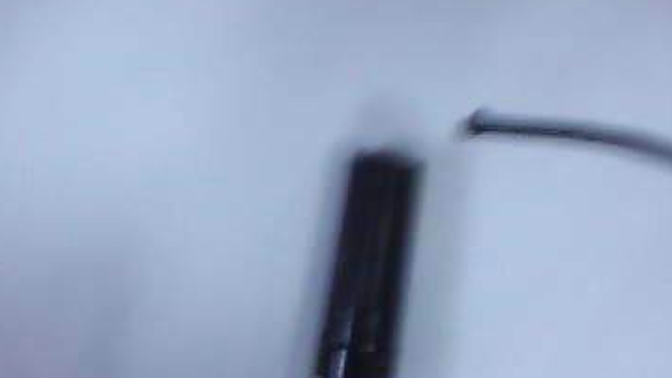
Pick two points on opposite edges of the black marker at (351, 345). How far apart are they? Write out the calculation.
Real span ≈ 1.6 cm
Endpoints: (320, 342), (396, 351)
Apparent span = sqrt((396 - 320)^2 + (351 - 342)^2) = 77 px
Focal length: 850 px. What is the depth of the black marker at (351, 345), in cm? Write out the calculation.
Depth = focal length * real span / apparent span = 850 * 1.6 / 77 = 17.7 cm
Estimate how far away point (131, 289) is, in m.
0.19
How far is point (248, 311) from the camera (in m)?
0.18
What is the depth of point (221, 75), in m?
0.19
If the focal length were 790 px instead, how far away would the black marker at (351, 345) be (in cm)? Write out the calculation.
Depth = focal length * real span / apparent span = 790 * 1.6 / 77 = 16.4 cm
